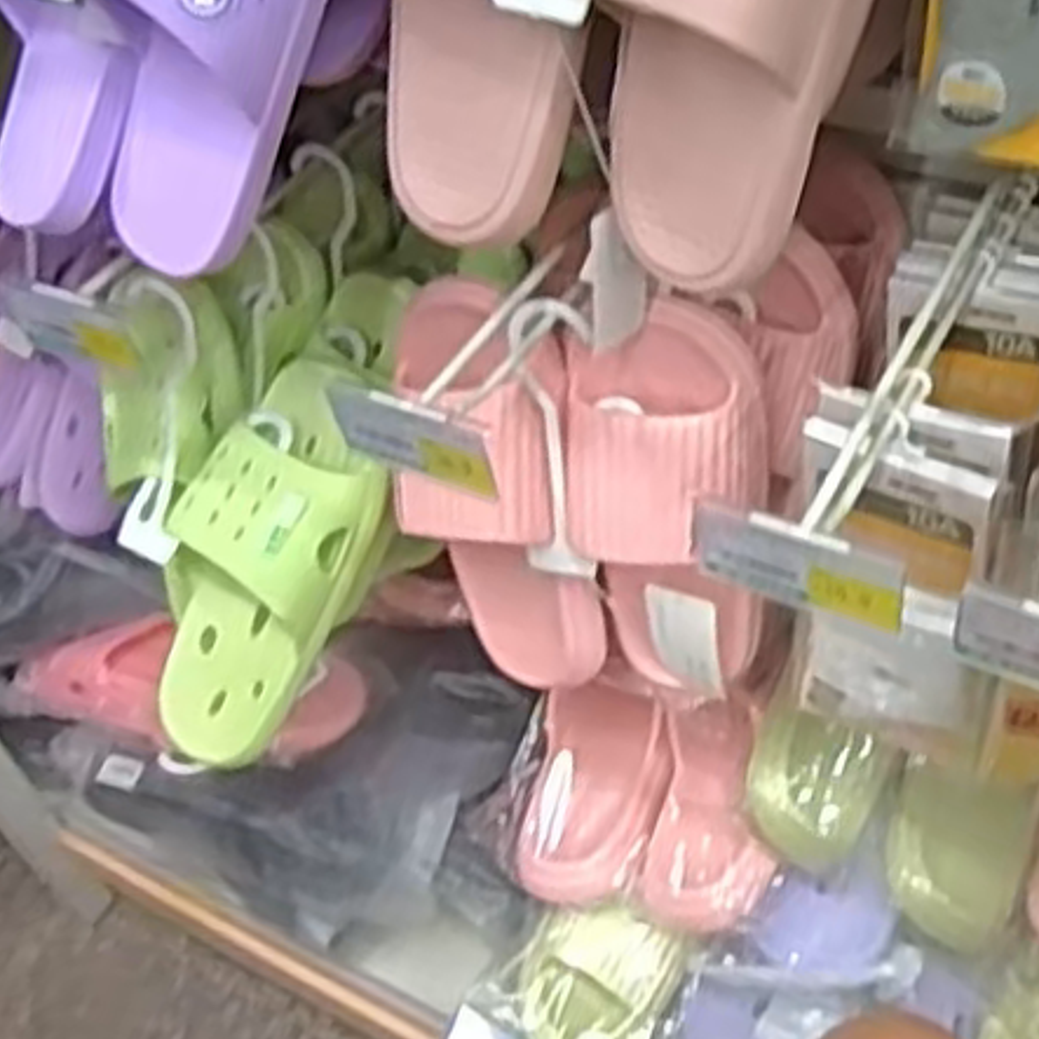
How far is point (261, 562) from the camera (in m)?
0.77
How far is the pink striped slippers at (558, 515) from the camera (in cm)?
75.4
